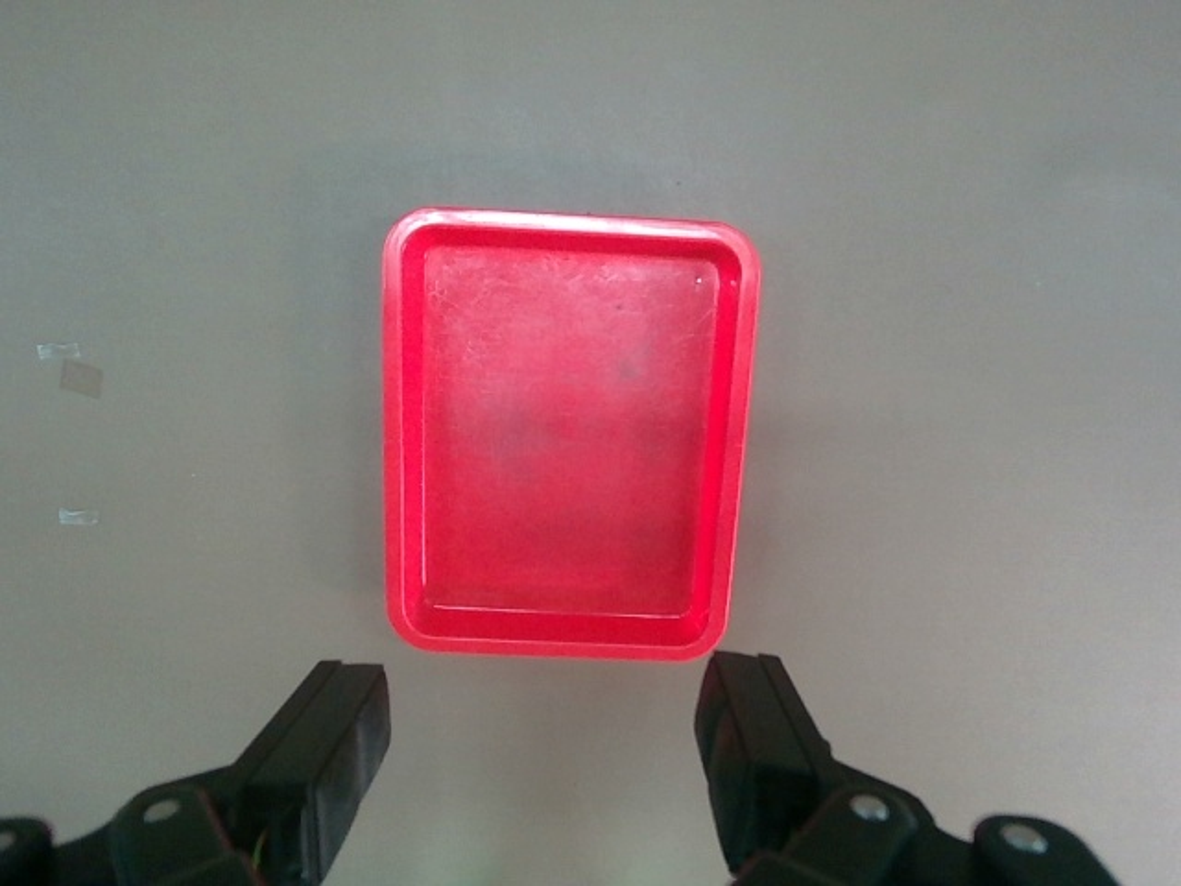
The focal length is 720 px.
To fit around the red tray, the fingers should spread 0.263 m.
In camera coordinates, the red tray has a depth of 0.540 m.
